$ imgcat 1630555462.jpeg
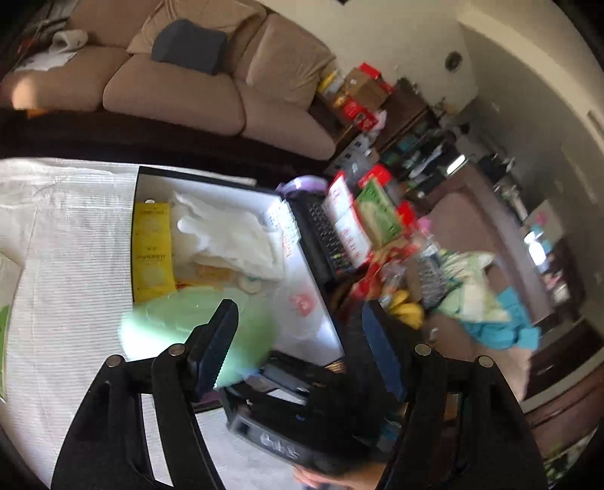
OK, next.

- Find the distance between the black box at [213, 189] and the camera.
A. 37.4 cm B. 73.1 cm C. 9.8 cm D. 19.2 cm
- A. 37.4 cm
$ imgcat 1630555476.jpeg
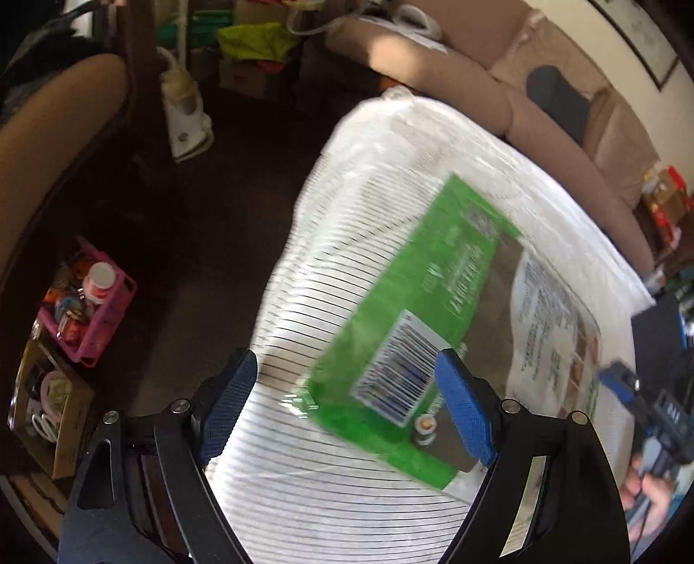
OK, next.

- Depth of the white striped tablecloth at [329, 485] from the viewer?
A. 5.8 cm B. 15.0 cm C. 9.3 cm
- C. 9.3 cm
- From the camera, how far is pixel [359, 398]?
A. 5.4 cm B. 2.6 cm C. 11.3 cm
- C. 11.3 cm
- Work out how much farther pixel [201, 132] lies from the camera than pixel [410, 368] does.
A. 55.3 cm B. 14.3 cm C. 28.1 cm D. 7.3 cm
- A. 55.3 cm
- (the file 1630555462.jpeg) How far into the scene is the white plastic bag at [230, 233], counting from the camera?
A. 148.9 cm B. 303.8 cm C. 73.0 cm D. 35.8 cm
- D. 35.8 cm
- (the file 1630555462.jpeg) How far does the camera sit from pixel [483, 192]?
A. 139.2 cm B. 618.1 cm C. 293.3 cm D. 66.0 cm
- A. 139.2 cm
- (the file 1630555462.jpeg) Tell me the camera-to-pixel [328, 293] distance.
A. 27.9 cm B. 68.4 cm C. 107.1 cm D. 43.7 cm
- D. 43.7 cm
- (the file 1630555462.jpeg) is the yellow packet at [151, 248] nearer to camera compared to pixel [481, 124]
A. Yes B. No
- A. Yes
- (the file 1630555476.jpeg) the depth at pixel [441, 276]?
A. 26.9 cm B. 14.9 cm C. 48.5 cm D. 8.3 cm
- B. 14.9 cm
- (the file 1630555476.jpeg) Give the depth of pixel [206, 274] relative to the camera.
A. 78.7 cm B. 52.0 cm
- B. 52.0 cm
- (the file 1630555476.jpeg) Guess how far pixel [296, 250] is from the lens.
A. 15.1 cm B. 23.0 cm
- A. 15.1 cm
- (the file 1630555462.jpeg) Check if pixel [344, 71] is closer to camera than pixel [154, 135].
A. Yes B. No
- B. No
